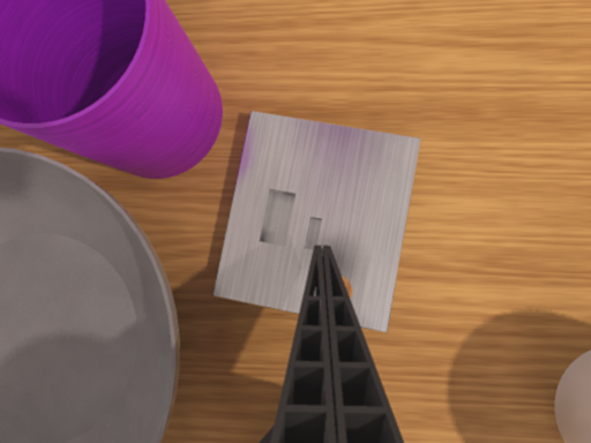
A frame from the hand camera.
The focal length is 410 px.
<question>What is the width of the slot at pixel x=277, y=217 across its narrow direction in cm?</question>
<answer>1.3 centimeters</answer>
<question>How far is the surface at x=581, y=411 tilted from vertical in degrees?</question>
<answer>4°</answer>
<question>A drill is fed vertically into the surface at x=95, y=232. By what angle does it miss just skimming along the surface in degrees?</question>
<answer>56°</answer>
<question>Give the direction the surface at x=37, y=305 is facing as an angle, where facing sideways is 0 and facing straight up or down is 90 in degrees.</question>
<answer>90°</answer>
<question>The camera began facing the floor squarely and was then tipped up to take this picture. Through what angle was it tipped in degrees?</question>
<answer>7°</answer>
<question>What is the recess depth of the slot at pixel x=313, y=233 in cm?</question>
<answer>0.8 centimeters</answer>
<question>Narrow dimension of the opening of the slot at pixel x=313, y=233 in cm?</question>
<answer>0.5 centimeters</answer>
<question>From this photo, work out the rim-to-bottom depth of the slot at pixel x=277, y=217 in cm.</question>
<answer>1.2 centimeters</answer>
